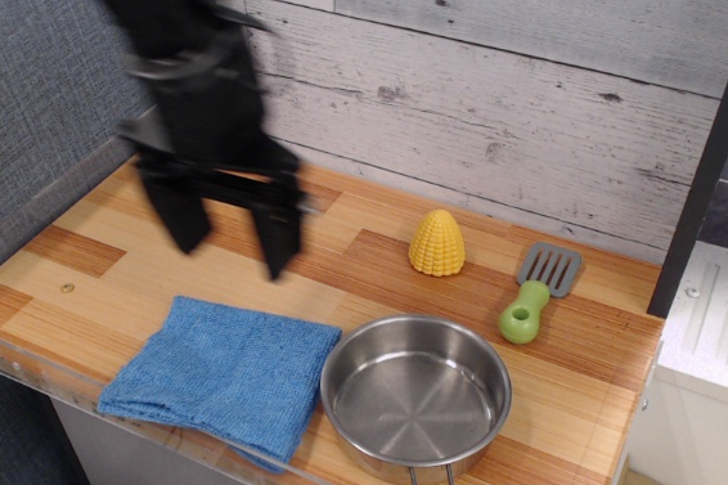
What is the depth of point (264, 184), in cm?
35.2
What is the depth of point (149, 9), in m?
0.30
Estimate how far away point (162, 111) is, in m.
0.34
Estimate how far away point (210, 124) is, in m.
0.34
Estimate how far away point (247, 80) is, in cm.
35.1
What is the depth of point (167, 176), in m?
0.38
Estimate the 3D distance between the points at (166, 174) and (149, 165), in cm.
0.9
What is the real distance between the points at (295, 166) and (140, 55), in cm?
7.6
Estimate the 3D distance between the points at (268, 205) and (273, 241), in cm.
2.0
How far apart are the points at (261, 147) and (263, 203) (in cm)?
2.7
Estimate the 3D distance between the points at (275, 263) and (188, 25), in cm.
11.5
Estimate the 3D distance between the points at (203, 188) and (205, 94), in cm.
5.8
